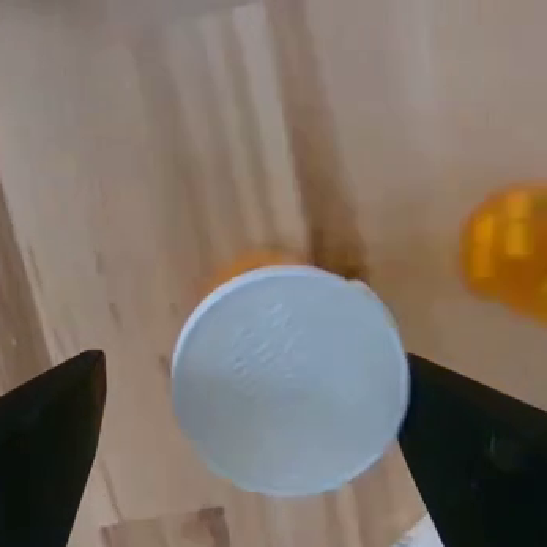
the white cap at [289, 363] width (millimeters): 40
